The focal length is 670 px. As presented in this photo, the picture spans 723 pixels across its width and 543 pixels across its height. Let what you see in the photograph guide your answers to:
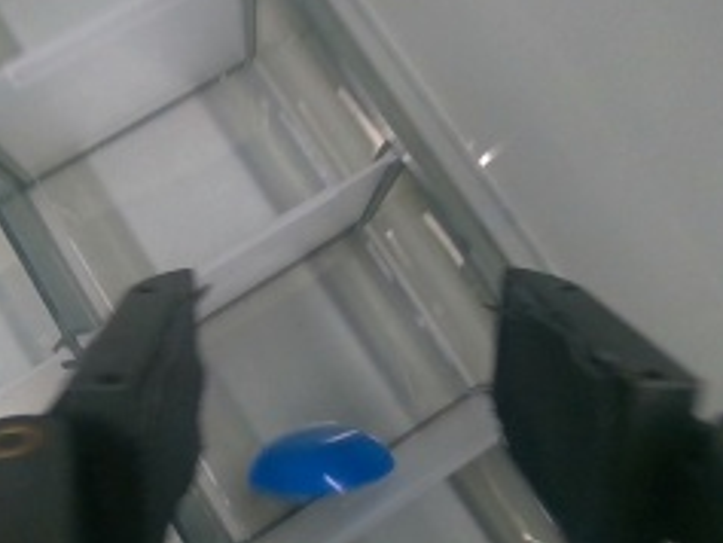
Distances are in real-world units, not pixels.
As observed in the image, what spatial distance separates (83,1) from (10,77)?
57 mm

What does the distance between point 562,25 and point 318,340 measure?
98 mm

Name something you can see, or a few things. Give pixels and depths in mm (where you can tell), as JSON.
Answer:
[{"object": "lid", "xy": [623, 96], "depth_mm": 169}, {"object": "divider wall", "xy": [361, 501]}]

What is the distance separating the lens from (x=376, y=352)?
0.15 meters

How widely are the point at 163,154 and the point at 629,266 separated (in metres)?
0.11

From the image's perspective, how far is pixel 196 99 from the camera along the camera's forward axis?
156mm

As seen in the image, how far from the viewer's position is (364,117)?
16.0cm

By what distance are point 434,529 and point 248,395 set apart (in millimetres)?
50

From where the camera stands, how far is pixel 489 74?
0.16 metres

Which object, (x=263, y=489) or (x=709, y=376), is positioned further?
(x=709, y=376)

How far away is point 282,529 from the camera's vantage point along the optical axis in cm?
13.9

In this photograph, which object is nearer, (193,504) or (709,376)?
(193,504)

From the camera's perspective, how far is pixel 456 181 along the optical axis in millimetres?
158

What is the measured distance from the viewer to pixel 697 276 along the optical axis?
0.16m

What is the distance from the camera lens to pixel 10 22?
153 millimetres

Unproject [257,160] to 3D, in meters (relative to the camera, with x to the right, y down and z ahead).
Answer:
(-0.025, -0.026, 0.155)

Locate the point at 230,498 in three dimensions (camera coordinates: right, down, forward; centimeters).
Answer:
(-2.9, 4.9, 14.1)

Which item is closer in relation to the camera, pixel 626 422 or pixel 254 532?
pixel 626 422
